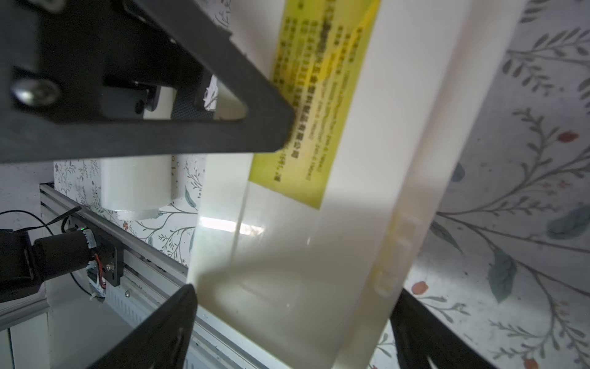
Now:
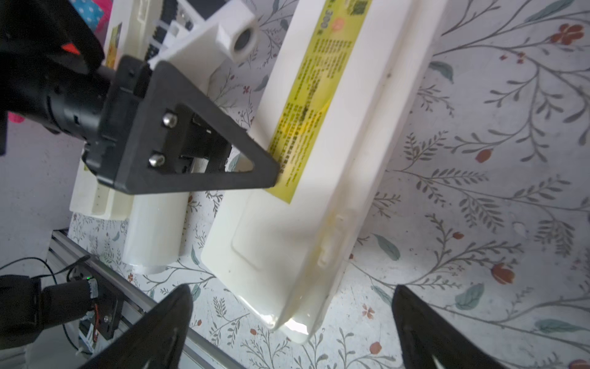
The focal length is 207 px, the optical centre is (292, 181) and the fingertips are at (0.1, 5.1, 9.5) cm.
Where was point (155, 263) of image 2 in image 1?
[143, 206]
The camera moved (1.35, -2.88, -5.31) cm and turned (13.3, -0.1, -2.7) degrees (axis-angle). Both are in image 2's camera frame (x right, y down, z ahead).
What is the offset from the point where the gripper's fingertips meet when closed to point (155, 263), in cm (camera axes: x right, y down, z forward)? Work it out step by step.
Match in image 1: (143, 206)
Lens distortion: small
With the camera's turn undone = (143, 206) rotated by (-13.3, 0.1, 2.7) degrees = (133, 249)
Parallax in x = 133 − 155 = -22 px
Pixels from centre = 133 − 292 = -159 px
Depth = (focal length × move right − pixels from centre × move ahead) ÷ parallax = (207 × 1.35 − (-159) × (-5.31)) ÷ (-22) = (279.45 − 844.29) ÷ (-22) = -564.84 ÷ (-22) = 25.7 cm
Right of the camera ≈ -17.0 cm
Down from the camera ≈ 9.5 cm
From the fingertips = (right, down, depth) − fingertips = (-17.0, 9.5, 25.7) − (0.1, 5.1, 9.5) = (-17.1, 4.4, 16.2) cm
Would closing now pinch that exact spot? no
